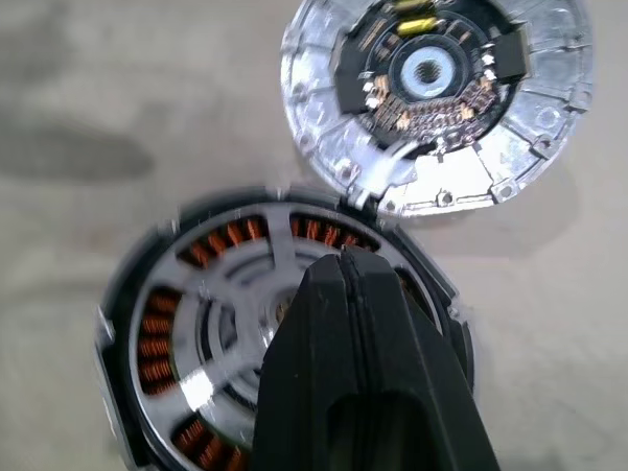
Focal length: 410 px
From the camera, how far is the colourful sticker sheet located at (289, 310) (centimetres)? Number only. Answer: No colourful sticker sheet in view.
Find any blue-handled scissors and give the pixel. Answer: No blue-handled scissors visible.
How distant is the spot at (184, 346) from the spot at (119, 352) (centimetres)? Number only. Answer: 1.6
